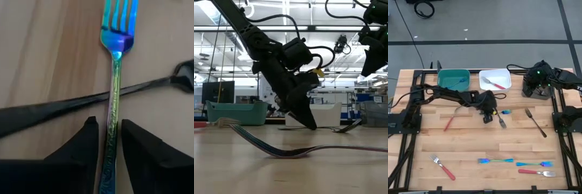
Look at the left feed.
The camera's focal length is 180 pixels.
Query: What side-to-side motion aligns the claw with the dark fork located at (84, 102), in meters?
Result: Left by 0.017 m.
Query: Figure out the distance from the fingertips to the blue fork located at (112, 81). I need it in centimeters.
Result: 3.0 cm.
